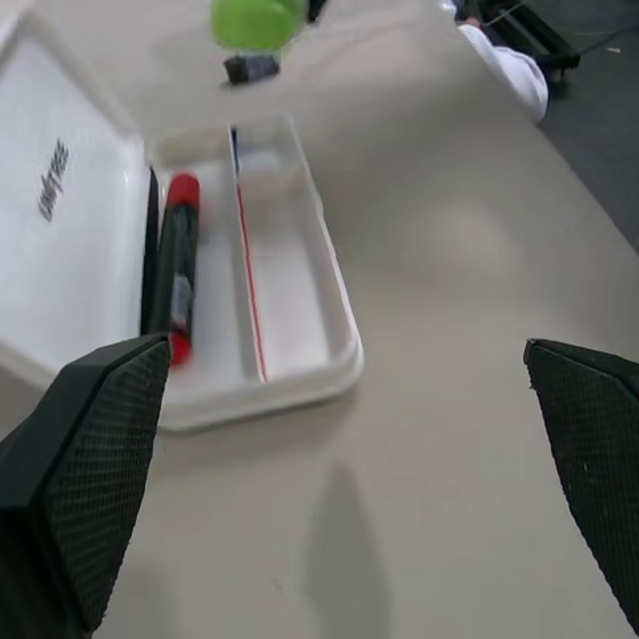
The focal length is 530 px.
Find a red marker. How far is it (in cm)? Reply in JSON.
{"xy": [179, 266], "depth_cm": 22.9}
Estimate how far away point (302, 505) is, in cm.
17.2
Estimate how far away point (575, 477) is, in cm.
8.4
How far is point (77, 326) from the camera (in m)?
0.19
